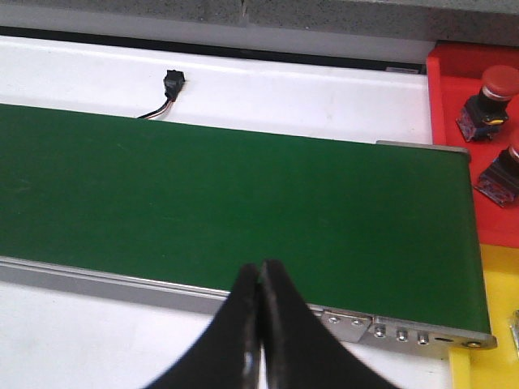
**Question:** What move, in mm along the camera axes (x right, y down, z forward), would bring the gripper's fingertips exactly to the red button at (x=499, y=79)?
**Answer:** (220, -129, 253)

